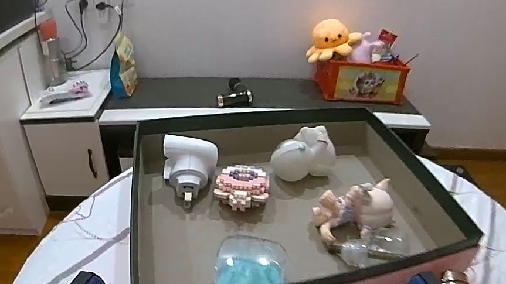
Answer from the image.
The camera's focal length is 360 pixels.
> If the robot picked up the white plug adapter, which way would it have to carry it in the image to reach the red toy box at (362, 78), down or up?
up
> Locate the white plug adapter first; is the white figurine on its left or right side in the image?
right
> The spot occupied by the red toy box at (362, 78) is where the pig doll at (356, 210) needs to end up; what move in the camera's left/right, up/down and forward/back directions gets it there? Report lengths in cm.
31.0 to the right / 37.7 up / 94.9 forward
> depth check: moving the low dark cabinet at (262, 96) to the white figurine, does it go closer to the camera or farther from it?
closer
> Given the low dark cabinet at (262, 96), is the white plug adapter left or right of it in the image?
left
